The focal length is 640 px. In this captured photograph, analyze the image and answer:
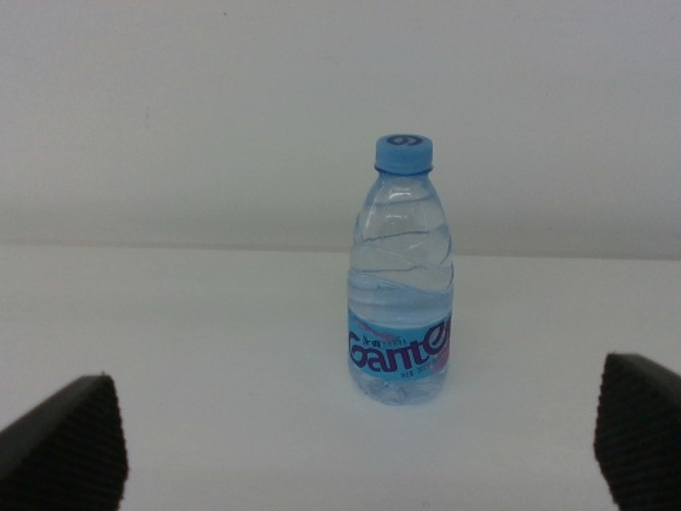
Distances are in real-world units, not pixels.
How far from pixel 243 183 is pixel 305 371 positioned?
0.27 m

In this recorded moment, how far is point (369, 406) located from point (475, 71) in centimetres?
33.0

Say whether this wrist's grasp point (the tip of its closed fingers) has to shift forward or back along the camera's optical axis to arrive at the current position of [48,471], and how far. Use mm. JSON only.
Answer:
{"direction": "back", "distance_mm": 22}

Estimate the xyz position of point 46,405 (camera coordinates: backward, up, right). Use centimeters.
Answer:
(-10.6, -2.5, -4.9)

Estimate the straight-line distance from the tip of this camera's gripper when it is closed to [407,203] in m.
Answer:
0.23

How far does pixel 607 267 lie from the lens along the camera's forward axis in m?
0.58

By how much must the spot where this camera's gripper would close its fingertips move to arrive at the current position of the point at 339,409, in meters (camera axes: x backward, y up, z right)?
(-0.280, -0.063, -0.005)

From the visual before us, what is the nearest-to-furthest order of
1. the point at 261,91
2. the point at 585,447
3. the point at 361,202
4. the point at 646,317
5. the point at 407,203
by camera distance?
1. the point at 407,203
2. the point at 585,447
3. the point at 646,317
4. the point at 261,91
5. the point at 361,202

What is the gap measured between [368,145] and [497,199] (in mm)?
137

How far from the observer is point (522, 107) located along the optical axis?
23.17 inches

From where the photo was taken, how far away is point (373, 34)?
569 millimetres

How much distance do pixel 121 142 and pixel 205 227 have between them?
11.6 cm

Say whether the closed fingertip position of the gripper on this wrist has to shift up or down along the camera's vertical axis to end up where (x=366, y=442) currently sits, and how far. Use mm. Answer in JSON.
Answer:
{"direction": "down", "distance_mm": 76}

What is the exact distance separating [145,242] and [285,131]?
0.20 meters

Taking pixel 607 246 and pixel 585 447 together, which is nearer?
pixel 585 447

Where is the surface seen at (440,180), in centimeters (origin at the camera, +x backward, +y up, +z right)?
(-62.3, 7.2, 9.7)

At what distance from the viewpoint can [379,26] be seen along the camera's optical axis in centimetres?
56.6

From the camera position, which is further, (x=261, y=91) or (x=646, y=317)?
(x=261, y=91)

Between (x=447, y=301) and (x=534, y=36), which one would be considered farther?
(x=534, y=36)

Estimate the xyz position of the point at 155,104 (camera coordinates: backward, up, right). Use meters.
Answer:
(-0.611, 0.144, -0.177)

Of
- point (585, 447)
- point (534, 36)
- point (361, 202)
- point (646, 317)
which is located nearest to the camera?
point (585, 447)

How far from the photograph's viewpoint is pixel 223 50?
58.6cm

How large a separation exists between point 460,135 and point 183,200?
0.926 ft

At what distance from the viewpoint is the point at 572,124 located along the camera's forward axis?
593mm

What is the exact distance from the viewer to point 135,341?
0.47 meters

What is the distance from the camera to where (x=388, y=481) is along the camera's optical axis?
1.134 feet

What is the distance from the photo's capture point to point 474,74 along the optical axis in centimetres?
57.8
